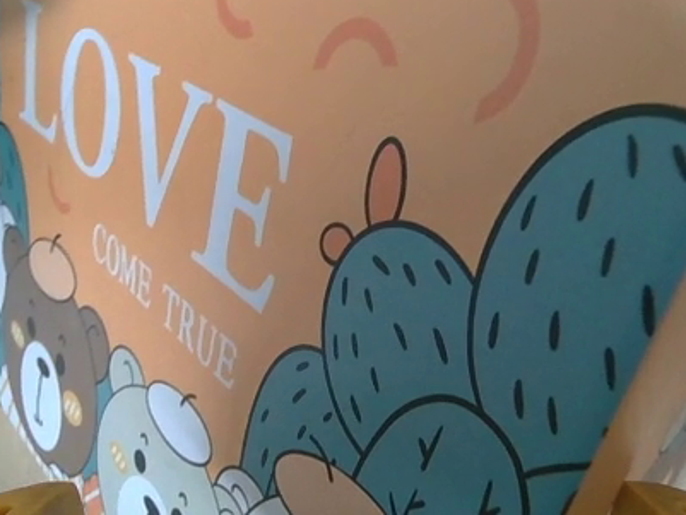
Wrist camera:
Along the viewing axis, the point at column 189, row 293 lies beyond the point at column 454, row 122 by 3.3 cm.
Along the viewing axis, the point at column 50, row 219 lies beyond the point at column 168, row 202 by 2.9 cm.
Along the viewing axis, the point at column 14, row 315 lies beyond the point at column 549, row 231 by 8.5 cm.
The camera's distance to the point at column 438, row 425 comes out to 7.0 cm.
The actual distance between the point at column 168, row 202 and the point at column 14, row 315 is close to 6.8 cm.
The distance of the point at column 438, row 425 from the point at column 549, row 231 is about 2.4 cm.
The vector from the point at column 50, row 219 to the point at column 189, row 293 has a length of 4.5 cm.
